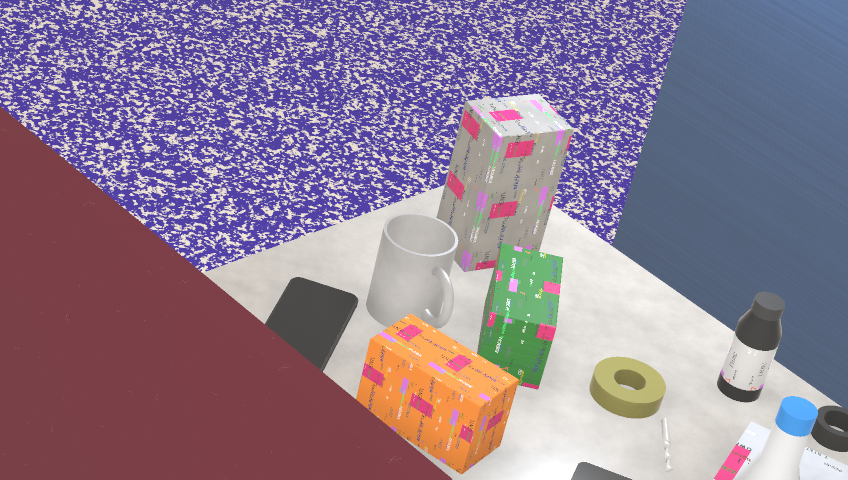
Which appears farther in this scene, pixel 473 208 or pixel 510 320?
pixel 473 208

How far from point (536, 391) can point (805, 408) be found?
390 mm

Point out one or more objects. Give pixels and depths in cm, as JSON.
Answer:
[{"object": "phone", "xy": [312, 318], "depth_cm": 199.4}]

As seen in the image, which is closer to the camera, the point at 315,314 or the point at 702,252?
the point at 315,314

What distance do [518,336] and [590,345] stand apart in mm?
135

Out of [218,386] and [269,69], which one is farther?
[269,69]

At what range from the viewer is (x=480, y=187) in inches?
81.86

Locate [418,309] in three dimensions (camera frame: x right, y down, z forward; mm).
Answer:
(-5, 67, 2008)

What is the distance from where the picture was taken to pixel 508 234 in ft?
6.975

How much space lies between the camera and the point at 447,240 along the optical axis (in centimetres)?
202.6

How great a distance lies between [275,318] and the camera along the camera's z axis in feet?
6.503

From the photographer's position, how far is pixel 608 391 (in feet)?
6.481

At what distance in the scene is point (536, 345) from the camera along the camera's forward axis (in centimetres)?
195.9

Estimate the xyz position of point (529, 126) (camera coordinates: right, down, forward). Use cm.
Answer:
(10.5, -11.3, 206.7)

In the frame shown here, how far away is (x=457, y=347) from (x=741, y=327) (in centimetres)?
30.5

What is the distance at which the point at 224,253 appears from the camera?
3.208 metres

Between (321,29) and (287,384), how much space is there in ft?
9.286

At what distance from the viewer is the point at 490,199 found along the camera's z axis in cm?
208.3
